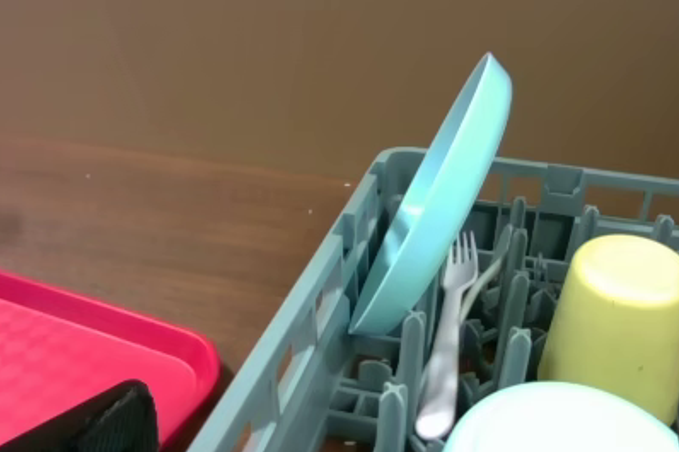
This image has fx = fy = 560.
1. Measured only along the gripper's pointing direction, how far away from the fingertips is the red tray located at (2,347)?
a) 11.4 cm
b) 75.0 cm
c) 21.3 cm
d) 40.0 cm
c
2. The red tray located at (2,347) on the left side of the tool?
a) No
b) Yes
b
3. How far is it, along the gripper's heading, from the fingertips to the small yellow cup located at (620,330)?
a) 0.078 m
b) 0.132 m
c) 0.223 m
b
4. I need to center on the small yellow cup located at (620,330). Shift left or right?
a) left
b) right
b
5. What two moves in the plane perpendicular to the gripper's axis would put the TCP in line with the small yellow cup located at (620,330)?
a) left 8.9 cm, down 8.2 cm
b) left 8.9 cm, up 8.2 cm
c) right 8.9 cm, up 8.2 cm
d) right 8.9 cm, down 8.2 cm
d
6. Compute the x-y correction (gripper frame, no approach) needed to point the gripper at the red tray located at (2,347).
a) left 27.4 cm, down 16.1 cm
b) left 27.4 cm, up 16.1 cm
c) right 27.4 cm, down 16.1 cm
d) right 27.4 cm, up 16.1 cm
a
